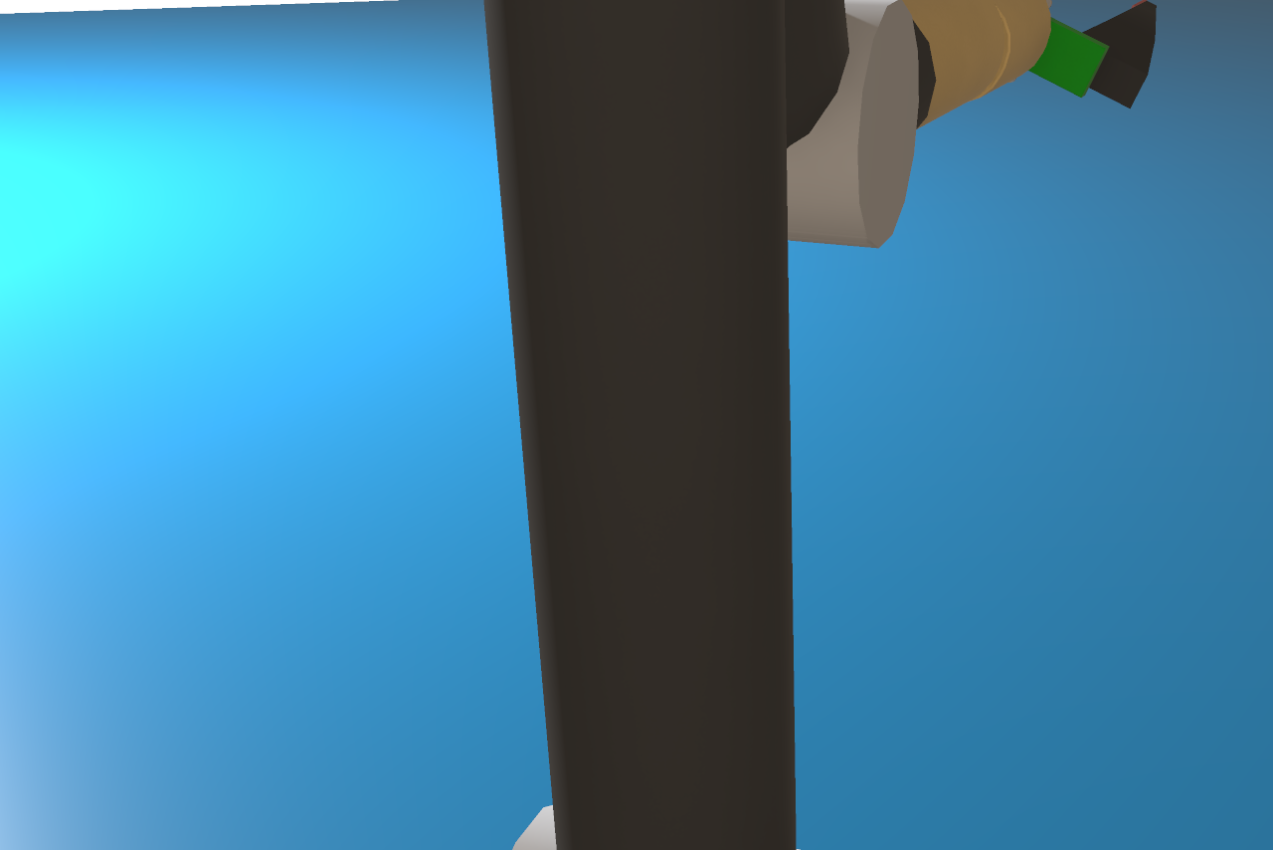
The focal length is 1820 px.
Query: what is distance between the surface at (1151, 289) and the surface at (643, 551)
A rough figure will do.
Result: Around 107 centimeters
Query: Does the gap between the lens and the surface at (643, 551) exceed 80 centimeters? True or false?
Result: False
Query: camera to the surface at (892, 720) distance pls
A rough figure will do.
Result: Around 75 centimeters
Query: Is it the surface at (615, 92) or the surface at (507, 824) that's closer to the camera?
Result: The surface at (615, 92)
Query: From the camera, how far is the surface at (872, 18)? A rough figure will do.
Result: Around 48 centimeters
